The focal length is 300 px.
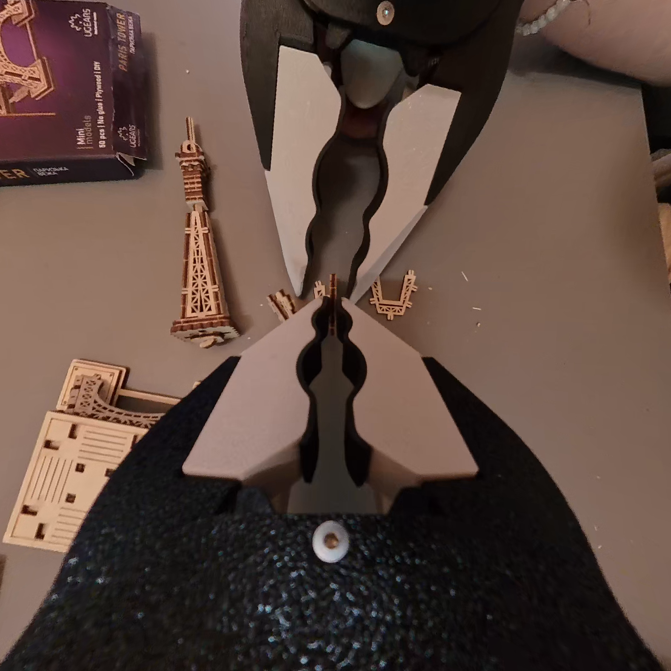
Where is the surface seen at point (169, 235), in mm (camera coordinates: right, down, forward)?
(-92, -56, 167)

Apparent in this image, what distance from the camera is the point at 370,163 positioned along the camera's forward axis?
0.190 metres

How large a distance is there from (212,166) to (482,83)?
0.141 metres

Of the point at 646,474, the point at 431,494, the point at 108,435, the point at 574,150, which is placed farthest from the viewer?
the point at 574,150

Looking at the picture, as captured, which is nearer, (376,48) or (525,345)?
(376,48)

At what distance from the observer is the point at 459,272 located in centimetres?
18.9

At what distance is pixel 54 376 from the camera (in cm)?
15.0

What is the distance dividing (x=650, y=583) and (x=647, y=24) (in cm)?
34.5

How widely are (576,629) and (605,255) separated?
0.241 metres

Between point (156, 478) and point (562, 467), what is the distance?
214 millimetres

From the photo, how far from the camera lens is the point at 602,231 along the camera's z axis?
0.209m

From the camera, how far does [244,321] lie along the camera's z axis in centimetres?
16.7

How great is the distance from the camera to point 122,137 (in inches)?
6.02

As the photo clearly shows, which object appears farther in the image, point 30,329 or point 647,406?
point 647,406

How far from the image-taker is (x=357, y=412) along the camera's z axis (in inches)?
3.09

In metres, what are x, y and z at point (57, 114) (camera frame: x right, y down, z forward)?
(-0.138, -0.110, 0.148)

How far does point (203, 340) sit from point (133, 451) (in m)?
0.083

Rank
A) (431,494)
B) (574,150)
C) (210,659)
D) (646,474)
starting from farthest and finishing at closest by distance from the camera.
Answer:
(574,150)
(646,474)
(431,494)
(210,659)

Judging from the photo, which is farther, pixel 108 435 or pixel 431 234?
pixel 431 234

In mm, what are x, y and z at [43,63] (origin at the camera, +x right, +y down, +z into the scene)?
(-147, -138, 151)

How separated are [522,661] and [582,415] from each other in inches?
7.71

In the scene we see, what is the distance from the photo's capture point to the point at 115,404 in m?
0.151

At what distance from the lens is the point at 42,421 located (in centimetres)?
14.6
